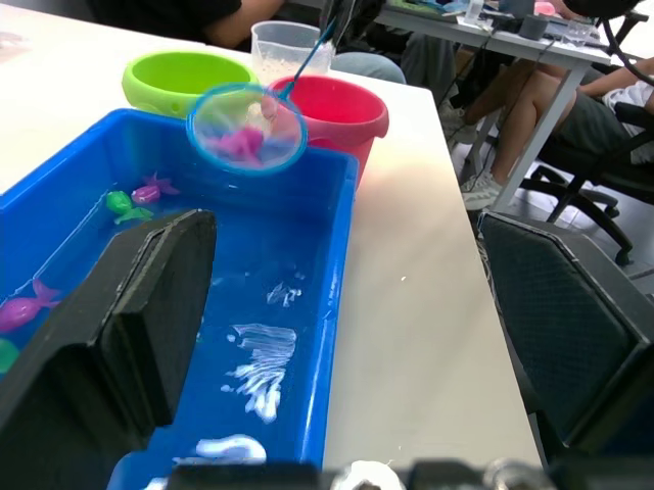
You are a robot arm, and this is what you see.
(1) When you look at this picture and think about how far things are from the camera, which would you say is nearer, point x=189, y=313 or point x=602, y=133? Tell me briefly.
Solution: Point x=189, y=313 is the nearer one.
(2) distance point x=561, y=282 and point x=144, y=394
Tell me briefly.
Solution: Best guess: 7.1 cm.
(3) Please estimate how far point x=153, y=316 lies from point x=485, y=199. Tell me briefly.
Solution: Roughly 160.9 cm in a straight line.
